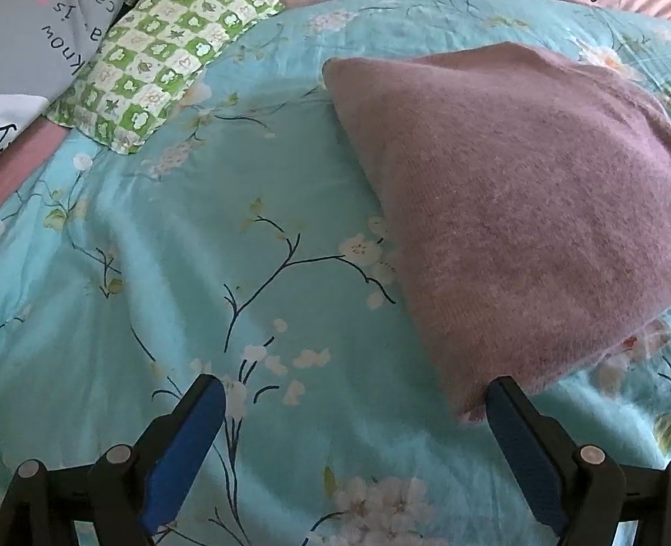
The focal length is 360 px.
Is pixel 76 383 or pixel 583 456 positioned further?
pixel 76 383

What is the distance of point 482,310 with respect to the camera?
13.4 cm

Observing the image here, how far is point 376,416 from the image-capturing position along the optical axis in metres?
0.161

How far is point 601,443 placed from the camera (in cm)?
12.3

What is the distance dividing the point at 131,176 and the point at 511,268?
37.9cm

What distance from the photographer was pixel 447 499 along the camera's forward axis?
5.39 inches

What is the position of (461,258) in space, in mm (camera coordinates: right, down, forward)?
(54, -6, 149)

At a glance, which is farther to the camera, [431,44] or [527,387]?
[431,44]

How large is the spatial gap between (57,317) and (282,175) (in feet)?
0.750

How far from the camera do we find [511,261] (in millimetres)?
140

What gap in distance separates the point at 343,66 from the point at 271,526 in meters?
0.337

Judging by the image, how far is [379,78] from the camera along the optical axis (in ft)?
0.766

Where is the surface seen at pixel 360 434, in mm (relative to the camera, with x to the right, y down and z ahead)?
(11, 76, 158)

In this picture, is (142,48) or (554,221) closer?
(554,221)

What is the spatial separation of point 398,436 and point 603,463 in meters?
0.108

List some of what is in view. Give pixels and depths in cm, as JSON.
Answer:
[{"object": "teal floral duvet", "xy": [157, 267], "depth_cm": 24.4}, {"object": "green checked cushion", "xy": [169, 60], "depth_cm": 42.0}, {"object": "folded mauve knitted garment", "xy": [527, 202], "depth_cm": 14.7}]

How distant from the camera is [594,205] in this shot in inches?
5.39

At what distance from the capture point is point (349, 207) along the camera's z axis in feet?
0.821
